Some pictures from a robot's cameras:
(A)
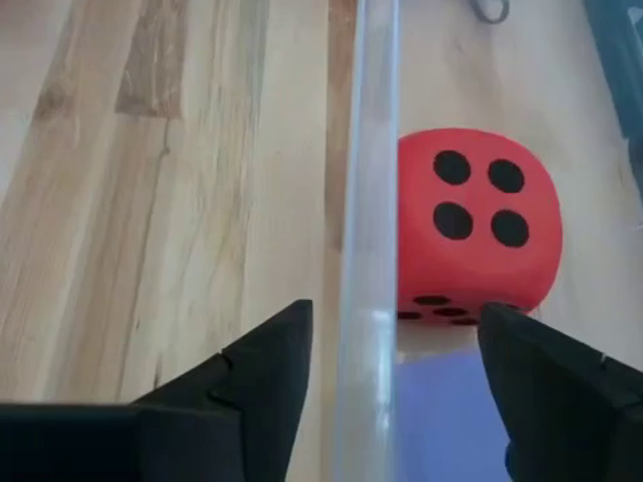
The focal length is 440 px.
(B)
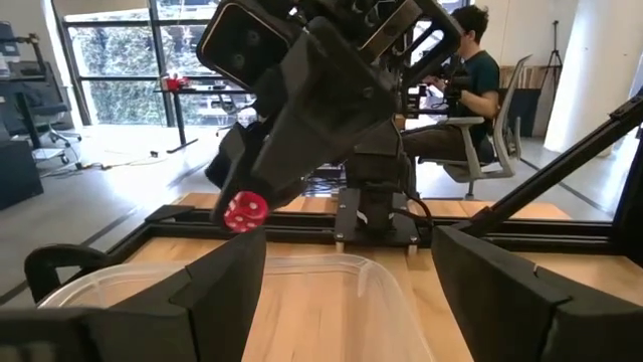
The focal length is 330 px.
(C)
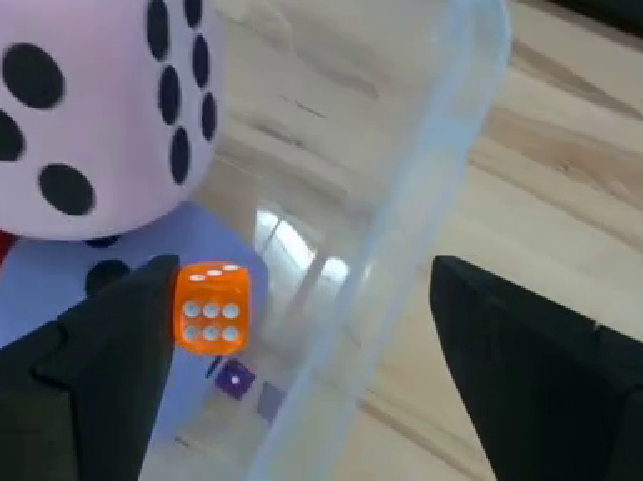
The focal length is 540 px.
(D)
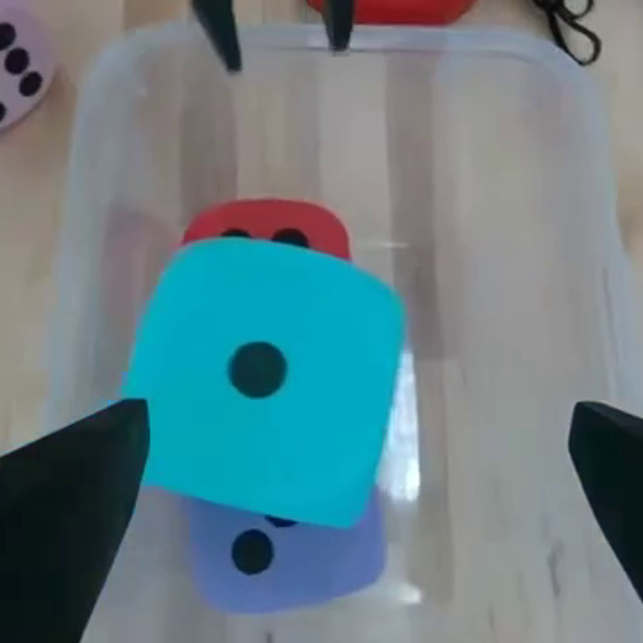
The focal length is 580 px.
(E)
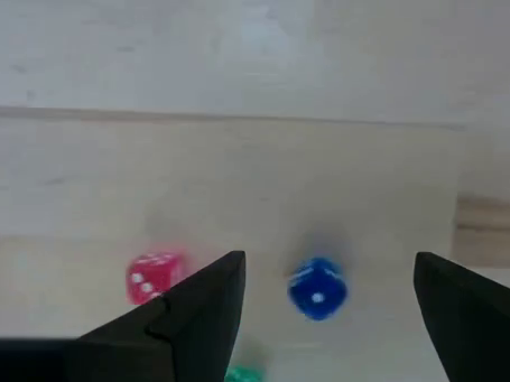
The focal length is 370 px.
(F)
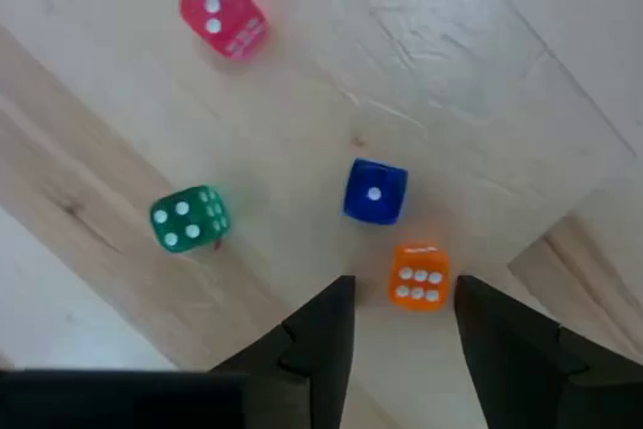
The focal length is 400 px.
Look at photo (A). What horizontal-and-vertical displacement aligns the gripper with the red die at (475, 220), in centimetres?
right 3.9 centimetres and up 0.1 centimetres

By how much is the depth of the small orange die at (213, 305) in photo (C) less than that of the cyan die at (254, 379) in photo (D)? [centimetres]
7.0 centimetres

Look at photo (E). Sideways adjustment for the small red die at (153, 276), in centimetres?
left 5.4 centimetres

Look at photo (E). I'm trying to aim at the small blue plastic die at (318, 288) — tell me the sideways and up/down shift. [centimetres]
left 0.4 centimetres and down 0.7 centimetres

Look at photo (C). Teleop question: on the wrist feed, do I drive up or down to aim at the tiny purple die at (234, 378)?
down

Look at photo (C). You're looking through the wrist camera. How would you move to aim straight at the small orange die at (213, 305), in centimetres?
left 1.8 centimetres and down 0.1 centimetres

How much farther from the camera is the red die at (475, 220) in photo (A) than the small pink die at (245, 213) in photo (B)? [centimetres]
2.9 centimetres

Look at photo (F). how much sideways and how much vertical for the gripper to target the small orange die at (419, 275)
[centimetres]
right 0.2 centimetres and up 1.0 centimetres

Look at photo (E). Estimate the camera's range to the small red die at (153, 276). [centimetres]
11.1 centimetres

